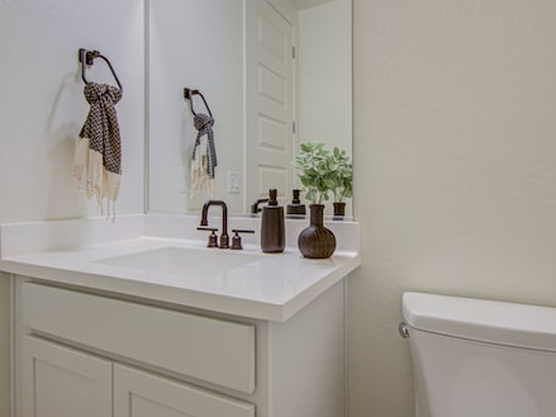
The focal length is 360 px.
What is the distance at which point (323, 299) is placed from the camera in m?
1.03

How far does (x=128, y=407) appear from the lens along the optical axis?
0.90 m

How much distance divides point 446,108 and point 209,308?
2.77ft

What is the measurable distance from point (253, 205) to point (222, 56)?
61cm

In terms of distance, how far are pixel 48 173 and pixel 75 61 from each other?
410 millimetres

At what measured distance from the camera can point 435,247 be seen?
108cm

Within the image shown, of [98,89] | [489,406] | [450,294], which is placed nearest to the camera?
[489,406]

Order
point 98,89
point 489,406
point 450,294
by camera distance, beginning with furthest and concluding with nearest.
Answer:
point 98,89
point 450,294
point 489,406

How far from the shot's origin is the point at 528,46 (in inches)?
37.1

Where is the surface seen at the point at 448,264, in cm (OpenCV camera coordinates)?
(50, 16, 106)

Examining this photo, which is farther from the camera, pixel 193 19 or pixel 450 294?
pixel 193 19

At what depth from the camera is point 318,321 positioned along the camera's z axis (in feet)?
3.25

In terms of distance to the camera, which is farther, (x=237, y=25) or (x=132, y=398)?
(x=237, y=25)

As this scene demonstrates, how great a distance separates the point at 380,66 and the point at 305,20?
1.05 ft

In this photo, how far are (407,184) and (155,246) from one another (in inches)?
36.8

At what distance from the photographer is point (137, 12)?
155 centimetres

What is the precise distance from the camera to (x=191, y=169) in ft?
5.01

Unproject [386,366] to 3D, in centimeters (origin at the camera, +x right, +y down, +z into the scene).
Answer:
(34, 49, 115)

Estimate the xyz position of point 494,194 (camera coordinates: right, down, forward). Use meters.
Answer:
(0.60, -0.04, 1.00)

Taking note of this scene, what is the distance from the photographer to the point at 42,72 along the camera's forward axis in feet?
3.93

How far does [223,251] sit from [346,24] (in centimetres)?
86

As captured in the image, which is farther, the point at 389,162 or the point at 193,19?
the point at 193,19

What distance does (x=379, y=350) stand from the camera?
116 centimetres
